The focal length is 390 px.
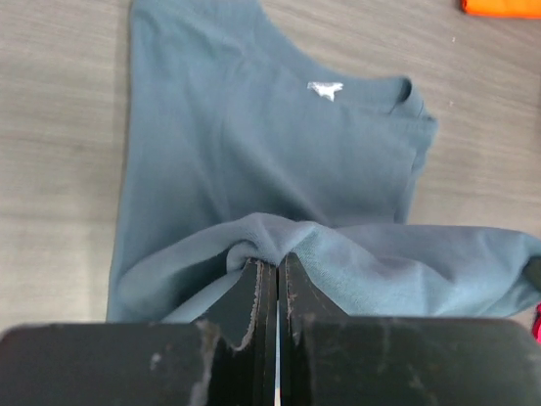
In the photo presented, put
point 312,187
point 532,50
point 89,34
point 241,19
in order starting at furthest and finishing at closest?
point 532,50
point 312,187
point 241,19
point 89,34

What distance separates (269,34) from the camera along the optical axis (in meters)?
0.300

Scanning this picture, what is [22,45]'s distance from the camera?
0.234 meters

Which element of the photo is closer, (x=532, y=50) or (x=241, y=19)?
(x=241, y=19)

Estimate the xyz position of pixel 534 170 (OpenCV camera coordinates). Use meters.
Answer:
(0.327, -0.040, 0.460)

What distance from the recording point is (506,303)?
239 mm

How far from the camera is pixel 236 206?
29.5 centimetres

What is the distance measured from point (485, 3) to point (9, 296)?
48.2 cm

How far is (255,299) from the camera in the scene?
0.306 ft

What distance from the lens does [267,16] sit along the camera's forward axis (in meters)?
0.298

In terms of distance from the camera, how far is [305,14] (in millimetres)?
312

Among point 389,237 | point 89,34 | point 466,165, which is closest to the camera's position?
point 389,237

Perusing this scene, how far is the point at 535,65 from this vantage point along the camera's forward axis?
44.7 cm

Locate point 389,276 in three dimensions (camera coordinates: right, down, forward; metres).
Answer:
(0.060, 0.037, 0.189)

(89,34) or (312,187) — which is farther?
(312,187)

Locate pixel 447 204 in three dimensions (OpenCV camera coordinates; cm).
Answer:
(18.7, 0.2, 39.9)

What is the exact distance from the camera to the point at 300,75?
0.314 meters

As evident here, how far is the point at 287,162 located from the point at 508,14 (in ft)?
0.994

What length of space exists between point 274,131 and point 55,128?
5.98 inches

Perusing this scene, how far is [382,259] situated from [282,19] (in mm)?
209

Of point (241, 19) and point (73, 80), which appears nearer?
point (73, 80)

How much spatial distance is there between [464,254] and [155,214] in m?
0.202

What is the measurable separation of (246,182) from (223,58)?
9.3 cm
